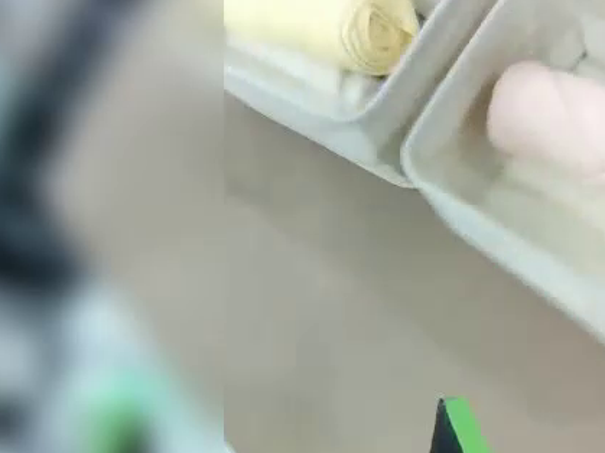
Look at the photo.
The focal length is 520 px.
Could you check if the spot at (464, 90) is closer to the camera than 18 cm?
No
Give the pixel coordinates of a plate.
Can't see any plate
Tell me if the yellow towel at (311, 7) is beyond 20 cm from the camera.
Yes
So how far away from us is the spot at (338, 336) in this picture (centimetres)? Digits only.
47.6
